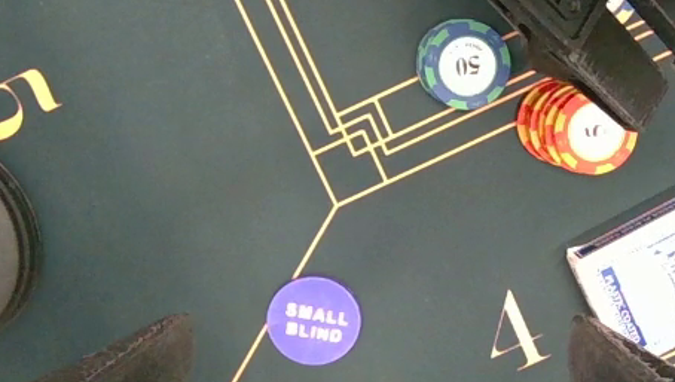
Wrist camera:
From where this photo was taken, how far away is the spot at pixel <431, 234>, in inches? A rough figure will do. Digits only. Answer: 13
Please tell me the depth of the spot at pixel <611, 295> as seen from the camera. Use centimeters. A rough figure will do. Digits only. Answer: 30
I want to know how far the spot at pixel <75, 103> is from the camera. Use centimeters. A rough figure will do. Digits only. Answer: 32
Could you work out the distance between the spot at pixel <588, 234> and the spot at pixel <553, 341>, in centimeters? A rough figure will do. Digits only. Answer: 6
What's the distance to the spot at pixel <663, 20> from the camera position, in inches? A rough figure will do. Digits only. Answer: 7
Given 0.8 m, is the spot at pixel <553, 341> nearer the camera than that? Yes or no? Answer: Yes
